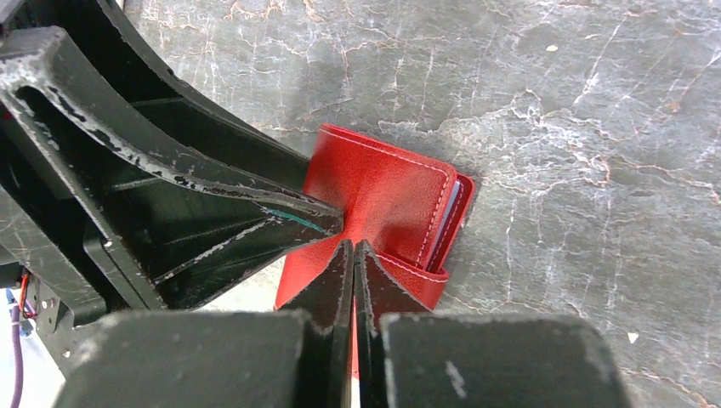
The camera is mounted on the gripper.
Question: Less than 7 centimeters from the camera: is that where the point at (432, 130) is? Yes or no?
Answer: no

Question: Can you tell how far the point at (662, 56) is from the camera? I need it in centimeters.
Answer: 12 centimeters

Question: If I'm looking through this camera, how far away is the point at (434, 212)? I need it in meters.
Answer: 0.15 meters

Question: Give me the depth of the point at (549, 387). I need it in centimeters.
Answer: 3 centimeters

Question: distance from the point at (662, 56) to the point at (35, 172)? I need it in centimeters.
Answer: 19 centimeters

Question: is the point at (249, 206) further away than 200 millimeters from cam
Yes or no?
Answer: no

